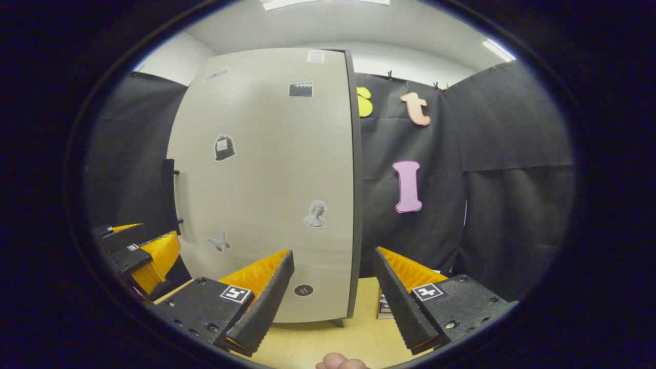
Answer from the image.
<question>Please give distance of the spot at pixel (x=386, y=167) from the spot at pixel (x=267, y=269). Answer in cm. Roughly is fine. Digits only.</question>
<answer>76</answer>
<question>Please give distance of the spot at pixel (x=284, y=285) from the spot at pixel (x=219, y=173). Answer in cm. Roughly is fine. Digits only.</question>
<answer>19</answer>
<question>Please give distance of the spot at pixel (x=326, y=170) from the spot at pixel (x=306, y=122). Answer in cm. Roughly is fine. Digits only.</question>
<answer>8</answer>
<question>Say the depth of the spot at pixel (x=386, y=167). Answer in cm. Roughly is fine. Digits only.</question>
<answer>77</answer>
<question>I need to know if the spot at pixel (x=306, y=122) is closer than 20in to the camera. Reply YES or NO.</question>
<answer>YES</answer>
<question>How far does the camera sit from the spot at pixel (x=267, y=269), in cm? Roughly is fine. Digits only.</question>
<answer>11</answer>
